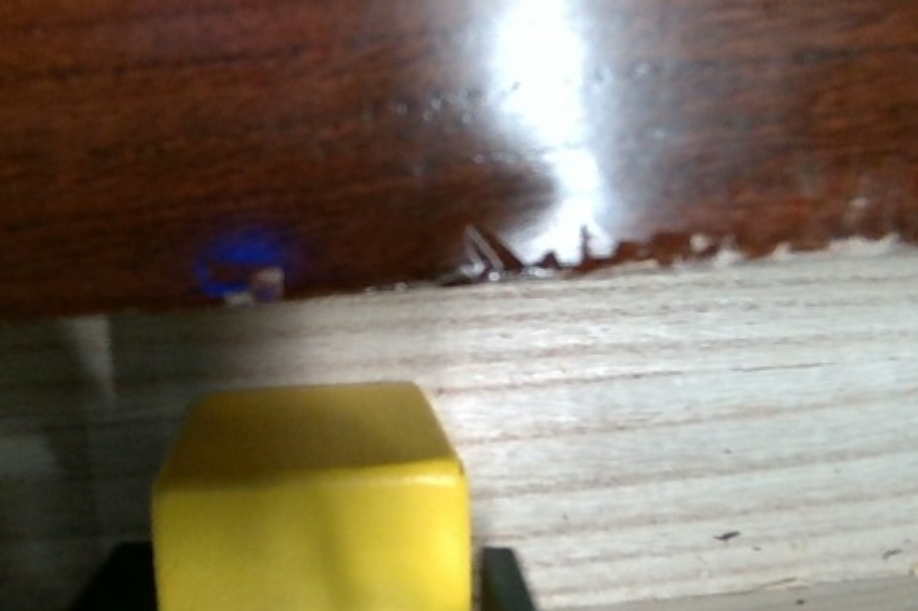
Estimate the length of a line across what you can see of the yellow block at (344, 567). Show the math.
True size ≈ 5.1 cm
Opposite edges: (156, 583), (470, 557)
Size in pixels = √((470 - 156)² + (583 - 557)²) = 315 px
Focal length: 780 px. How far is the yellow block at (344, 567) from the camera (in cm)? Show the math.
Depth = focal length · true size / size in pixels = 780 · 5.1 / 315 = 12.6 cm
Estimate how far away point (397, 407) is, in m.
0.15
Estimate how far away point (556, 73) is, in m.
0.08
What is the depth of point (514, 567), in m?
0.14
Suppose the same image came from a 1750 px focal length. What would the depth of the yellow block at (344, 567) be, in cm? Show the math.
Depth = focal length · true size / size in pixels = 1750 · 5.1 / 315 = 28.3 cm
